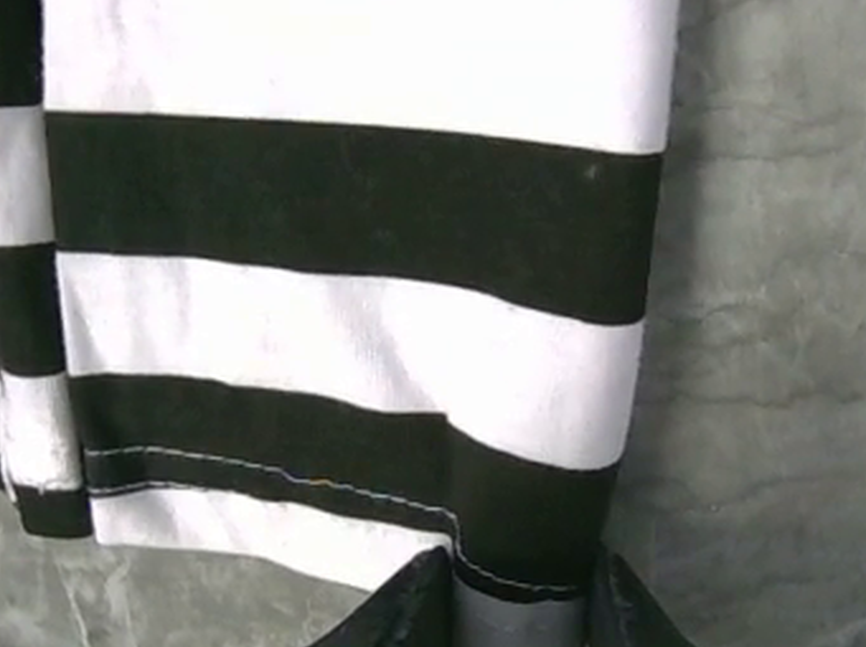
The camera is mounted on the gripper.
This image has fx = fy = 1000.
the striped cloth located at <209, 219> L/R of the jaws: Left.
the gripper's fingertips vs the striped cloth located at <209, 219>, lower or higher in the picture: Lower.
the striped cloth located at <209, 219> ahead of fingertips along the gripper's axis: 3.2 centimeters.
